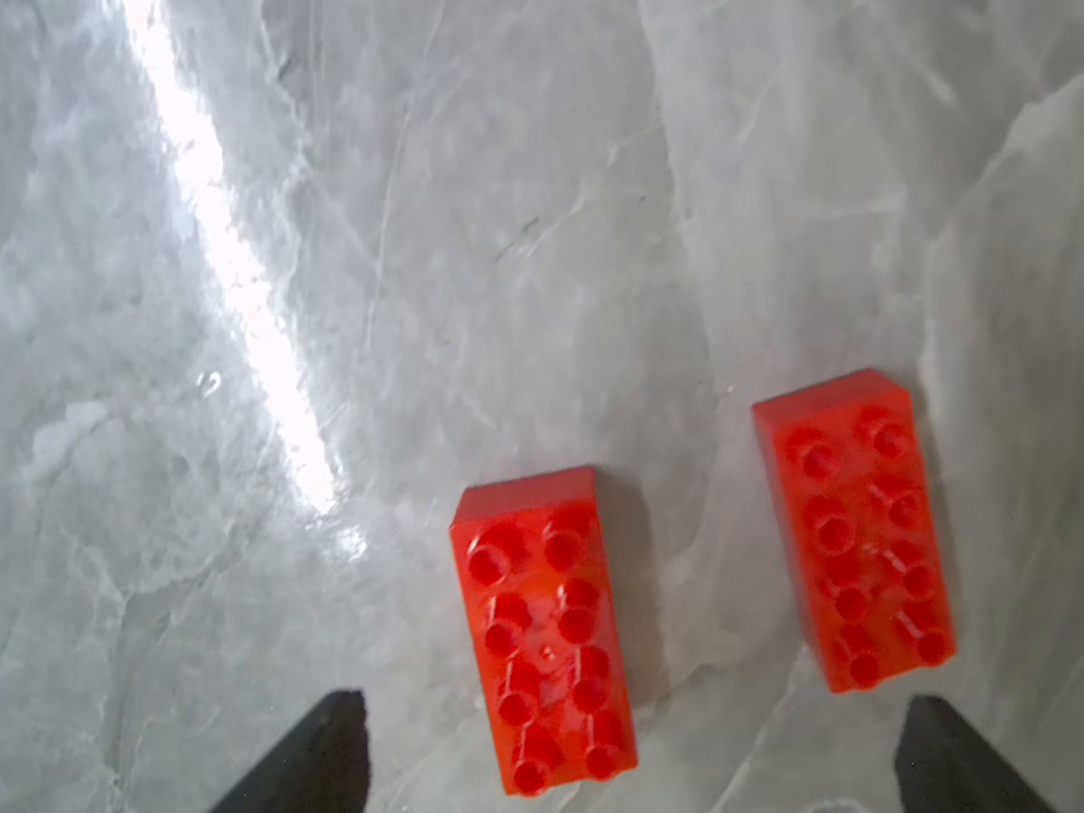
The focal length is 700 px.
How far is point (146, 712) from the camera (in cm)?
17.1
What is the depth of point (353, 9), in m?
0.15
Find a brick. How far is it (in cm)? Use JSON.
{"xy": [837, 431], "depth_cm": 15.5}
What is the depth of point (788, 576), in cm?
17.9
